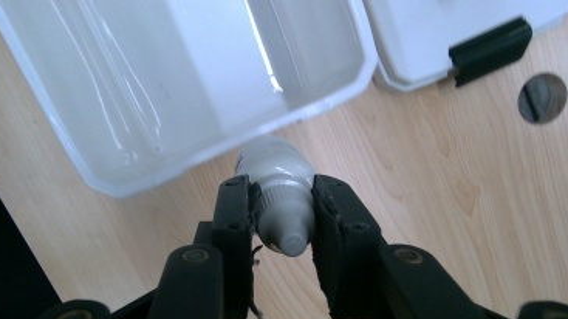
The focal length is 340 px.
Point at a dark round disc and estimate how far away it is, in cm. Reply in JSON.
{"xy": [542, 98], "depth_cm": 32.4}
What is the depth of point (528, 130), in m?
0.33
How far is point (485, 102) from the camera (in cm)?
32.0
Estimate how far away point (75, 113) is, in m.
0.20
